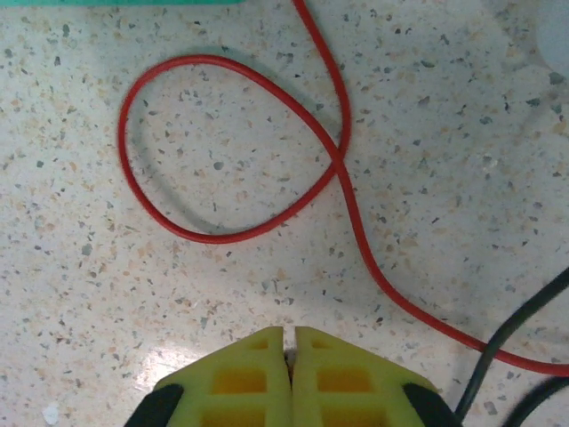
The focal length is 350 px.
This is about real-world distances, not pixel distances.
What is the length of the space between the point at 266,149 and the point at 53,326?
0.364ft

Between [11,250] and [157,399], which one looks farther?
[11,250]

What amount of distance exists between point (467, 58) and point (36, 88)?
0.513 feet

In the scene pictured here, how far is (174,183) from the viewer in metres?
0.126

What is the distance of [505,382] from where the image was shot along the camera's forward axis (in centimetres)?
11.0

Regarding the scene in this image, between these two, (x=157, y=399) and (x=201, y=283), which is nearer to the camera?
(x=157, y=399)

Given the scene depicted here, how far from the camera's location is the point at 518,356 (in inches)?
4.29

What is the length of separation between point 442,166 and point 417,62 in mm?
34

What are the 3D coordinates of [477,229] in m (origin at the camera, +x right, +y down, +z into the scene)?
(0.061, 0.004, 0.110)

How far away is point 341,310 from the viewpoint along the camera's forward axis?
0.388 ft

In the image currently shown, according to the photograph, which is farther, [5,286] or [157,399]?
[5,286]

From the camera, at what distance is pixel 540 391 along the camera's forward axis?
0.109 metres

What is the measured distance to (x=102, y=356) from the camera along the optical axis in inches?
5.33

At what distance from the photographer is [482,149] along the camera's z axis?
0.108 metres

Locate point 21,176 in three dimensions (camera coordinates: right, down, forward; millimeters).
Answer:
(-105, -16, 137)

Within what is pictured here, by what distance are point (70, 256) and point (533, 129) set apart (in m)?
0.169

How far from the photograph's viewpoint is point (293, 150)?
0.118 metres

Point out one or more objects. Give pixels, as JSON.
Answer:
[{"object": "black cable", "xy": [509, 325]}]
